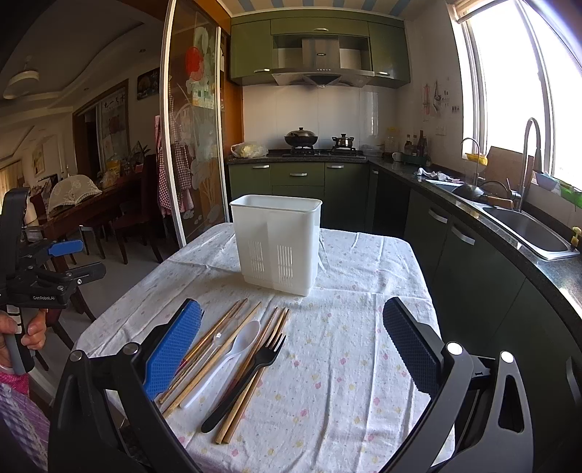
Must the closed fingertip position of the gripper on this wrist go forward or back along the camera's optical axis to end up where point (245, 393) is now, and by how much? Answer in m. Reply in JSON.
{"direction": "forward", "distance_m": 0.085}

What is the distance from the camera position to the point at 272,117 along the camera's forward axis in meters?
2.17

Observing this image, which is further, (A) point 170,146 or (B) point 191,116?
(B) point 191,116

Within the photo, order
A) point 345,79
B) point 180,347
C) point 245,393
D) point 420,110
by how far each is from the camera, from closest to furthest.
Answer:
point 180,347 → point 245,393 → point 420,110 → point 345,79

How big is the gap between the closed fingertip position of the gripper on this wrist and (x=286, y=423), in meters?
0.17

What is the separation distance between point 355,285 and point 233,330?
229 millimetres

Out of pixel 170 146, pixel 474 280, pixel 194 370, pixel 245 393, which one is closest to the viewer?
pixel 245 393

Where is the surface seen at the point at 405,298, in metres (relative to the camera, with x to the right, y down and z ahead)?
(0.207, 0.103, 0.353)

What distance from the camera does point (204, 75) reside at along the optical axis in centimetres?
128.6

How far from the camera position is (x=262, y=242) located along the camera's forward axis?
1.186 feet

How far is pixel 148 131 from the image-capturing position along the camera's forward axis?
228.7 cm

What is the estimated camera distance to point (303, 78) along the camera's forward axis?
1777 millimetres

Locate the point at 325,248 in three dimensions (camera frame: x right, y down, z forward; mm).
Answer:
(88, 19, 537)

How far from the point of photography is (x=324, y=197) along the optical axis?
1.98 meters

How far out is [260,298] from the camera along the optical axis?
378 mm

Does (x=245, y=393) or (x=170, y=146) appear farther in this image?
(x=170, y=146)

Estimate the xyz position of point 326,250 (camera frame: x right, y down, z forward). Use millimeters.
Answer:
(89, 24, 528)

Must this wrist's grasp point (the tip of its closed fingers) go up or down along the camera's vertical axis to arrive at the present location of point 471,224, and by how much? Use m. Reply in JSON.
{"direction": "up", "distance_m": 0.085}

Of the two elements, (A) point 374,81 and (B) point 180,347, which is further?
(A) point 374,81

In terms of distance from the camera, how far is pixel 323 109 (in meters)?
2.09

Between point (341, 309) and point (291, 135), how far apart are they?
1.93 meters

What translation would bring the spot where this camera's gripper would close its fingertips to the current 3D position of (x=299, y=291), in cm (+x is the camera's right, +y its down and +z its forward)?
(1.6, 5.1, 25.2)

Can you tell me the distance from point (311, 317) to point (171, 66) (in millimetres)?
1486

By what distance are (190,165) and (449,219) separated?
4.861 ft

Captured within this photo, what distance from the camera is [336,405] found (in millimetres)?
199

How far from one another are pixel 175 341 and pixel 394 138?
2.56 m

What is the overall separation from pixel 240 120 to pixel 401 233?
201.1cm
